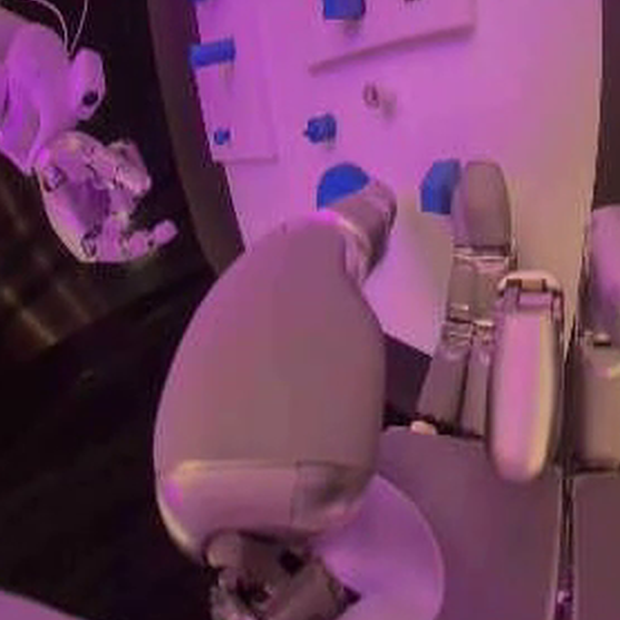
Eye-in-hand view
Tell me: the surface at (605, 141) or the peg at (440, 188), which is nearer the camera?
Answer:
The surface at (605, 141).
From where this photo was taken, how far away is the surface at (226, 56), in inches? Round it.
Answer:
Somewhere near 9 in.
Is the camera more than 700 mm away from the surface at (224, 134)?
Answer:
No.
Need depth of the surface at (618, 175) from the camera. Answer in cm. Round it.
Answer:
I'd estimate 7 cm.
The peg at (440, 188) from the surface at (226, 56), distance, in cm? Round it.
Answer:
Best guess: 22 cm.
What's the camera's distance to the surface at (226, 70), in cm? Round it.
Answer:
27 cm.
